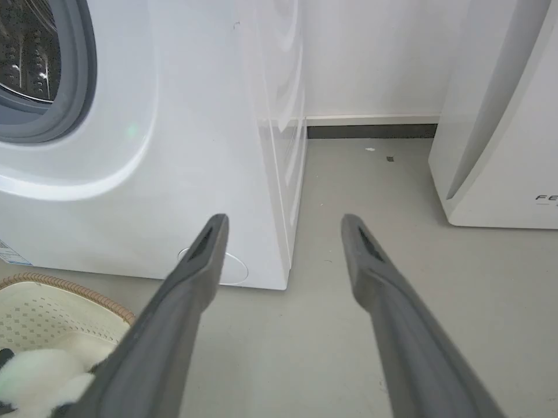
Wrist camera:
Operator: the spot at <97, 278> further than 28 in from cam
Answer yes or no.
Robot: no
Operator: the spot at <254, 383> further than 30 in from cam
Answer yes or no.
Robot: no
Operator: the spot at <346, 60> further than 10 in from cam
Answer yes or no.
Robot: yes
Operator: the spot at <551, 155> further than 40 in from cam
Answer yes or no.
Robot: no
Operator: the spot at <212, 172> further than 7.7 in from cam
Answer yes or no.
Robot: yes
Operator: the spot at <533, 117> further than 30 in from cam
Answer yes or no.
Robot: no
